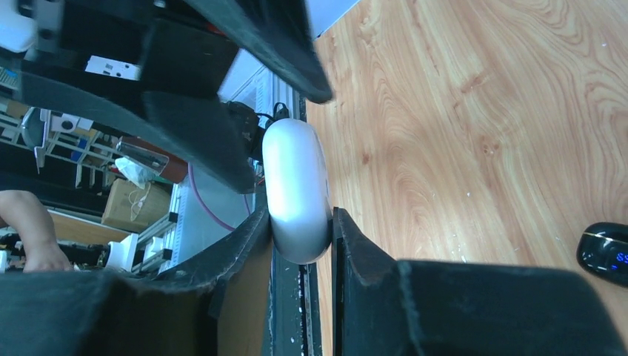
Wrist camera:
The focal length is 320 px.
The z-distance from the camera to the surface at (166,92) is 7.1 inches.
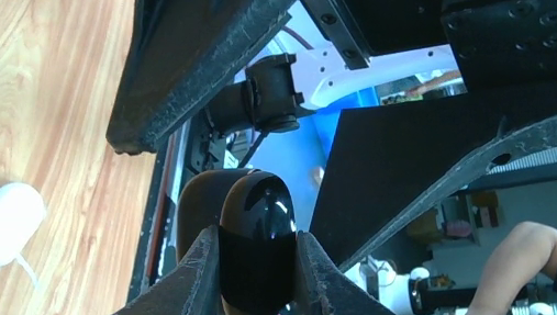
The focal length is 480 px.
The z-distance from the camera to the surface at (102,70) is 18.9 inches.
